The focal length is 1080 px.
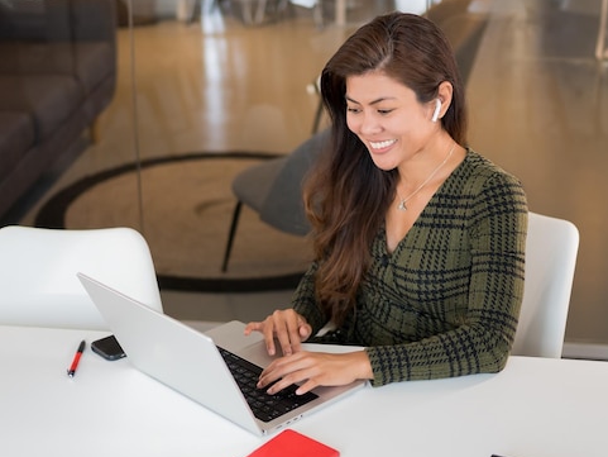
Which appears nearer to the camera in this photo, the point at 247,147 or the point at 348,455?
the point at 348,455

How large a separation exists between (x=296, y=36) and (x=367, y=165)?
1380mm

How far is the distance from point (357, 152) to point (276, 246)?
62.2 inches

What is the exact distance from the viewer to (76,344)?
209 cm

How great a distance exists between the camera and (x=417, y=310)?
87.4 inches

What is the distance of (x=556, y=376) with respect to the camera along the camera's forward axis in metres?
1.94

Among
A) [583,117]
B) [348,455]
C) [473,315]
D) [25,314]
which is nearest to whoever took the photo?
[348,455]

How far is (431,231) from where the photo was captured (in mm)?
2165

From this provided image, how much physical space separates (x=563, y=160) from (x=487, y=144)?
25 centimetres

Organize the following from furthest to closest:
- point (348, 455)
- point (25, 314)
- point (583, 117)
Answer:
point (583, 117)
point (25, 314)
point (348, 455)

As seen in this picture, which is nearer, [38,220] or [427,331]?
[427,331]

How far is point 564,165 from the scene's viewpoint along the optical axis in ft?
11.8

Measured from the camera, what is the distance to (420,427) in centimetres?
177

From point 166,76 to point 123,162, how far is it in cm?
35

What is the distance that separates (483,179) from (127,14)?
1866mm

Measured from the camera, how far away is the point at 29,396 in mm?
1893

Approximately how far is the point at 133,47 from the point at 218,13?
315mm

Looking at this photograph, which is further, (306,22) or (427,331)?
(306,22)

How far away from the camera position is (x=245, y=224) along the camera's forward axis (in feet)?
12.6

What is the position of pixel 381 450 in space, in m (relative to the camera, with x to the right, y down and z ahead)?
(0.12, 0.35, 1.70)

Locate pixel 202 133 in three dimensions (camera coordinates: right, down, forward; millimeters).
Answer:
(-353, -330, 3778)

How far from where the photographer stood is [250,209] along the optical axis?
384 centimetres

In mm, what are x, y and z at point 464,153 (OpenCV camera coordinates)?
(327, -152, 2214)
